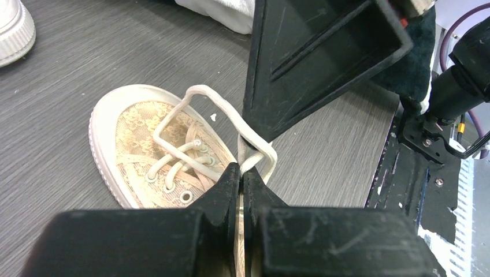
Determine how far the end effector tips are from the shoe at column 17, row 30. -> 24.6 centimetres
